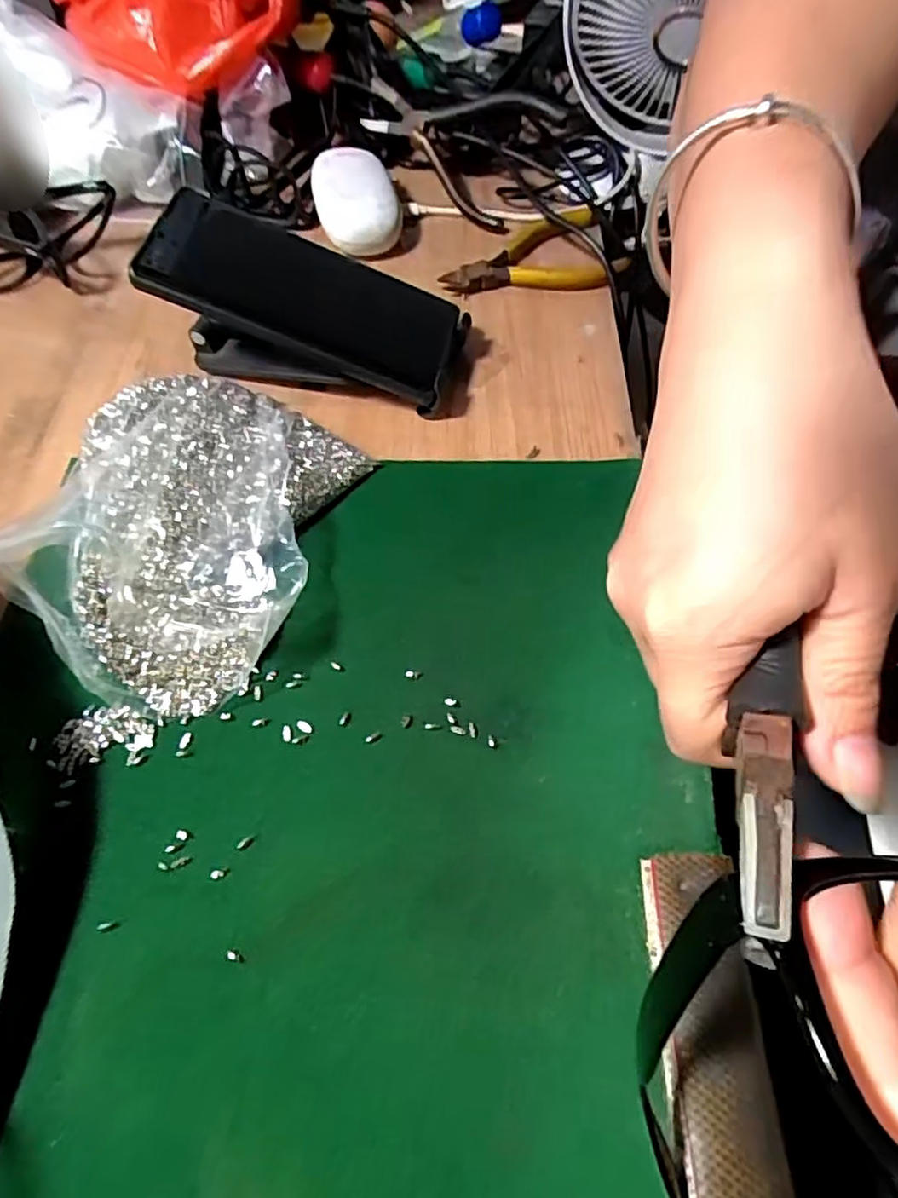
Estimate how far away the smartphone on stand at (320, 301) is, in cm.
36.5
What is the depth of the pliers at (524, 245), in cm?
44.0
